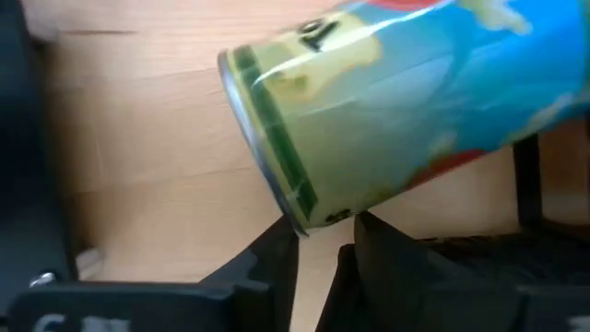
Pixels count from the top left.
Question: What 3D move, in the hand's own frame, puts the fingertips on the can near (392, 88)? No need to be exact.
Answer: 0.01 m right, 0.05 m up and 0.03 m back from the fingertips.

